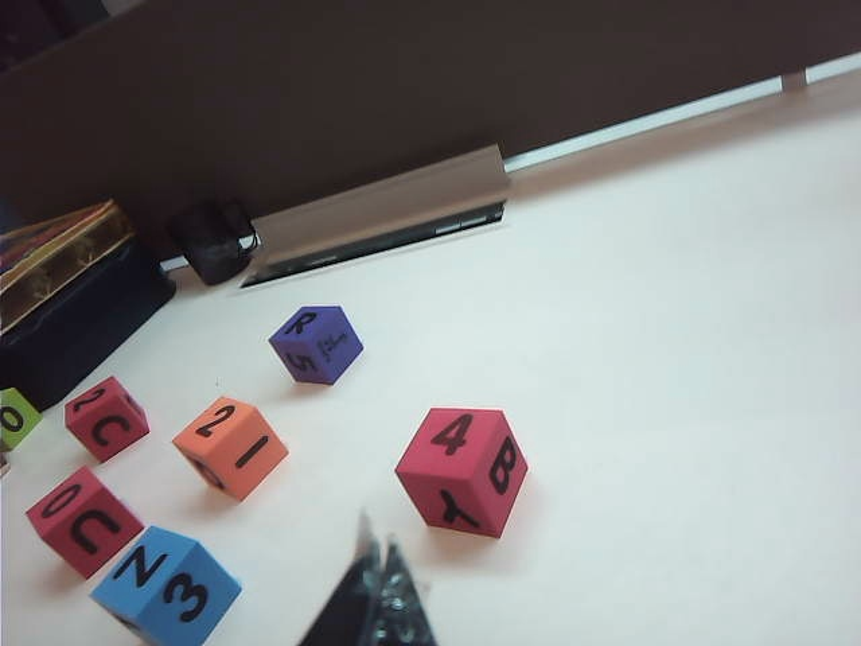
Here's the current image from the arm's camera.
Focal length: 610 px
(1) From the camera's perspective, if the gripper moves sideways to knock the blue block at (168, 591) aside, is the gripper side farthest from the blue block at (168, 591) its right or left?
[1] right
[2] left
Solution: 1
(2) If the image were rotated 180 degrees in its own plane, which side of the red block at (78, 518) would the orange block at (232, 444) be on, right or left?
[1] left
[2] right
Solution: 1
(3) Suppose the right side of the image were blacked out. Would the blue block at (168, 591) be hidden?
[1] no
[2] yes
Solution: 1
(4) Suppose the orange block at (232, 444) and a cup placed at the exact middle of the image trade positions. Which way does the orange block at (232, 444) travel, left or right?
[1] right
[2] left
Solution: 1
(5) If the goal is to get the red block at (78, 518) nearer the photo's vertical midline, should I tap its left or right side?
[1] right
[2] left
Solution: 2
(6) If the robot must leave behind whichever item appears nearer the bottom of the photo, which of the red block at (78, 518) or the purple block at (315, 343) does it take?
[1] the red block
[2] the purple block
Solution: 2
